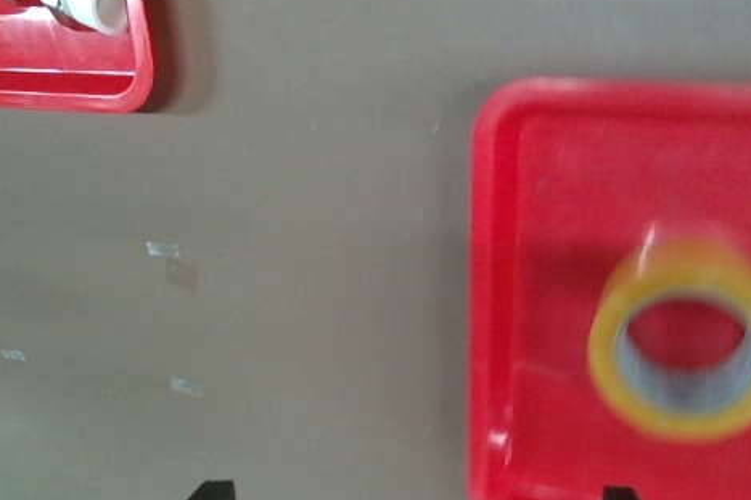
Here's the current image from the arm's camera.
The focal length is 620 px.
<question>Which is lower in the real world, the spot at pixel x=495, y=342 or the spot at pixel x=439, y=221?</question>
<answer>The spot at pixel x=439, y=221.</answer>
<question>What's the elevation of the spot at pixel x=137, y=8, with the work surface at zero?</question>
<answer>1.2 inches.</answer>
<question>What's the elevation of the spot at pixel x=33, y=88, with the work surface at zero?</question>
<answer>0.8 inches.</answer>
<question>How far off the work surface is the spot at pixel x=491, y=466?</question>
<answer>0.8 inches.</answer>
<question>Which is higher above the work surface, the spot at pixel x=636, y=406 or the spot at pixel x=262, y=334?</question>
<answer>The spot at pixel x=636, y=406.</answer>
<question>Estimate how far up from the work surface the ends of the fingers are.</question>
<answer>10.4 inches.</answer>
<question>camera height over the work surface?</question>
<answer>15.2 inches.</answer>
